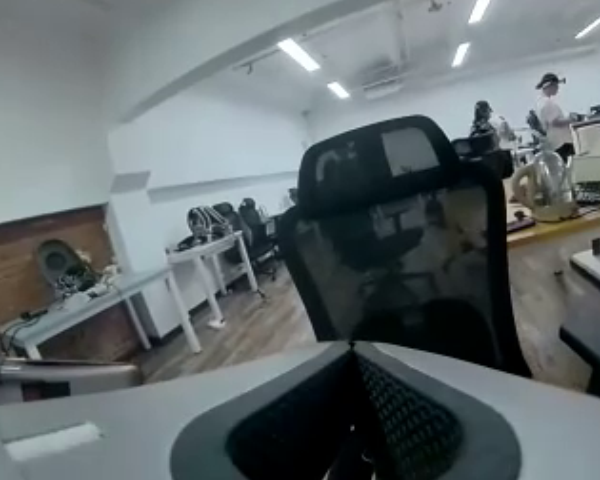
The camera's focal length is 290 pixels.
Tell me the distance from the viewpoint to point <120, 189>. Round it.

roughly 2.6m

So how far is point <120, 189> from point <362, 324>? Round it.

roughly 2.7m

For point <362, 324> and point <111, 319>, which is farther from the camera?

point <111, 319>

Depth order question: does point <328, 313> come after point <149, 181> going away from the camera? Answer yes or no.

no

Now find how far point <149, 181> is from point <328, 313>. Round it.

roughly 2.9m

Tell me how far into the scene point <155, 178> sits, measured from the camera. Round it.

roughly 3.0m

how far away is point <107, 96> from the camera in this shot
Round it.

roughly 2.4m

